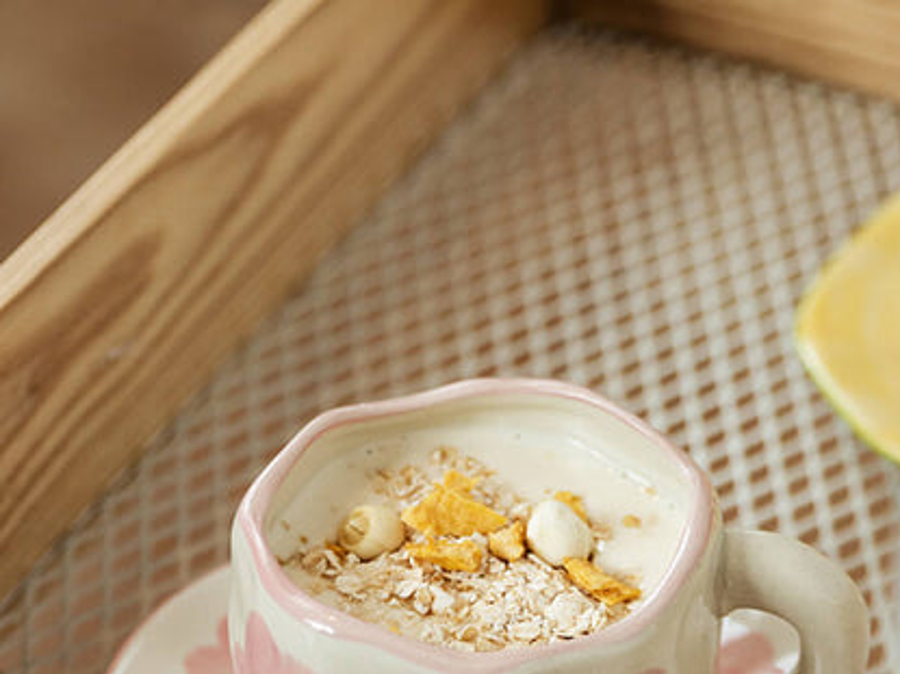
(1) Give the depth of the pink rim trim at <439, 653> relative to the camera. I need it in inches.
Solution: approx. 18.4 inches
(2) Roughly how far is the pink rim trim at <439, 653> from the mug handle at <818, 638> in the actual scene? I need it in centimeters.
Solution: approx. 8.3 centimeters
